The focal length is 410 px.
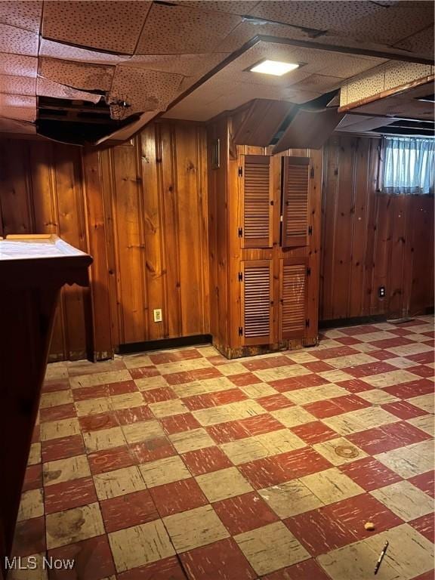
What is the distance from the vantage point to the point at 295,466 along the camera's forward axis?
2180 mm

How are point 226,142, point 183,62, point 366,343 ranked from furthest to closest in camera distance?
point 366,343, point 226,142, point 183,62

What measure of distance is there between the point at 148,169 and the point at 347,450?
9.27 ft

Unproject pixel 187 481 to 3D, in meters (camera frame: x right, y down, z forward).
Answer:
(-0.15, 0.96, 2.07)

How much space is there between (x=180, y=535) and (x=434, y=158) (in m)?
4.73

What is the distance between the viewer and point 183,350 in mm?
4039

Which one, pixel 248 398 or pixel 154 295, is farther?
pixel 154 295

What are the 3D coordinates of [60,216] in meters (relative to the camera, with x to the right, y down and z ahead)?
(-1.37, -0.64, 3.60)

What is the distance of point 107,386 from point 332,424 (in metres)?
1.71

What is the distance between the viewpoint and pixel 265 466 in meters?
2.18

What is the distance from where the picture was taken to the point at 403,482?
206 centimetres

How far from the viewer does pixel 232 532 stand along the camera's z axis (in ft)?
5.67

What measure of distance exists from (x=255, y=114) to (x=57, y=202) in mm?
1830

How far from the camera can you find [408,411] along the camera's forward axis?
9.12 feet

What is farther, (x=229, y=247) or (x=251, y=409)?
(x=229, y=247)

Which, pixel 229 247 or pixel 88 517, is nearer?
pixel 88 517

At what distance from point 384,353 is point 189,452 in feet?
7.83

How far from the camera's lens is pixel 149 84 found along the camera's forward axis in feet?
7.25

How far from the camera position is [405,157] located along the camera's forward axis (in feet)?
15.3

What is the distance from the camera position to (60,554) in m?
1.63

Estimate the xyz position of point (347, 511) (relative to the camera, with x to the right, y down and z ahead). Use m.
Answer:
(0.58, 1.00, 1.85)

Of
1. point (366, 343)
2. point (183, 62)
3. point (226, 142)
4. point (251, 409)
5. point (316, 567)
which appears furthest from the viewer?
point (366, 343)

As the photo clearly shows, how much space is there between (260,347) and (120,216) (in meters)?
1.77
